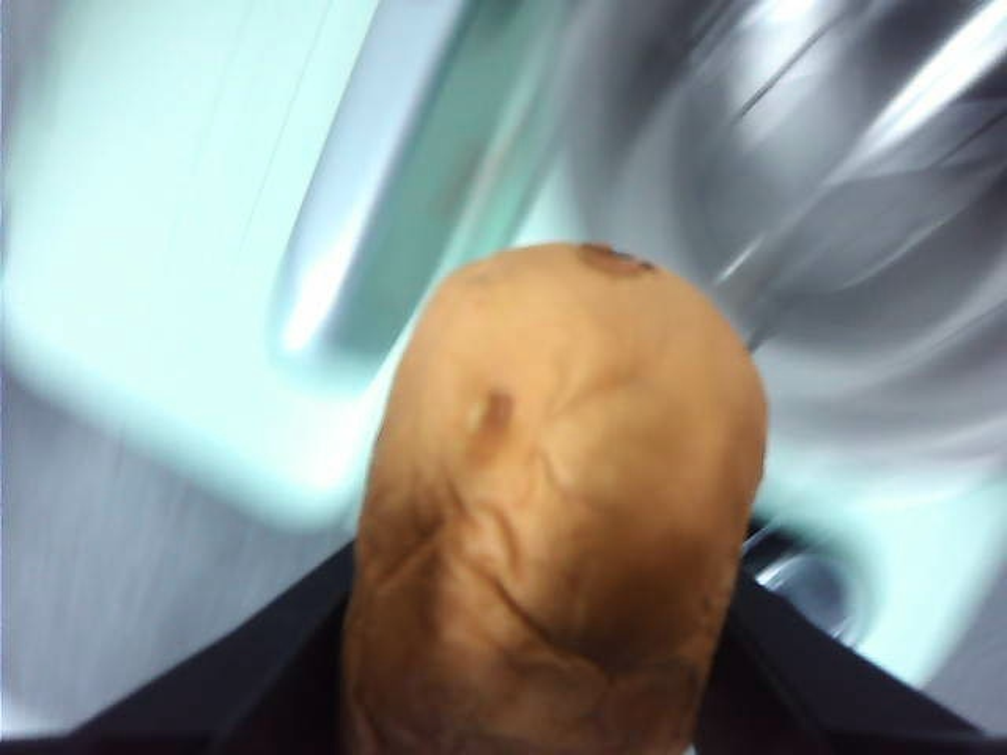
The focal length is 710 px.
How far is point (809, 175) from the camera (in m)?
0.211
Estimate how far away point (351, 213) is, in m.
0.189
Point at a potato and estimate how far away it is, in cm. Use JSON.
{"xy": [568, 463], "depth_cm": 6.9}
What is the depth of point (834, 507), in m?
0.228
